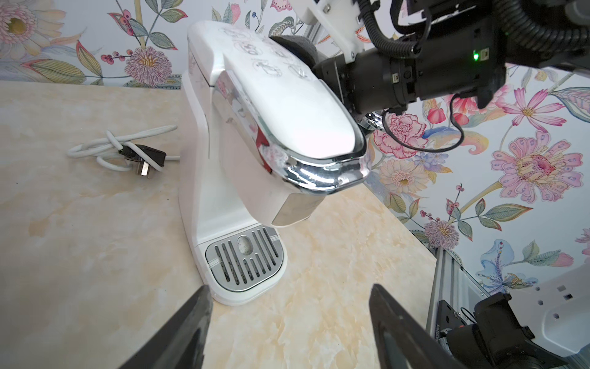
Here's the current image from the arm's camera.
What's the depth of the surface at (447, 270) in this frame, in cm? I'd say 56.1 cm.
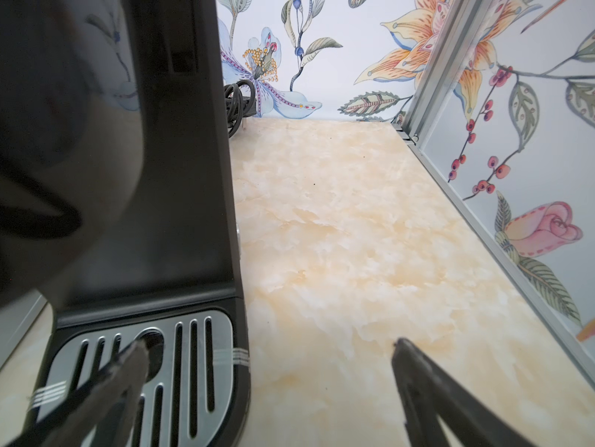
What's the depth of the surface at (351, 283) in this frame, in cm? I'd say 22.1 cm.
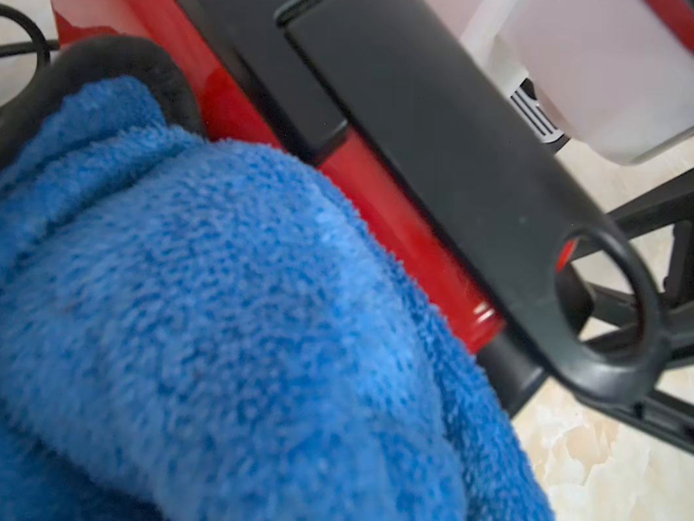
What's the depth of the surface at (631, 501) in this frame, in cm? I'd say 30.5 cm.
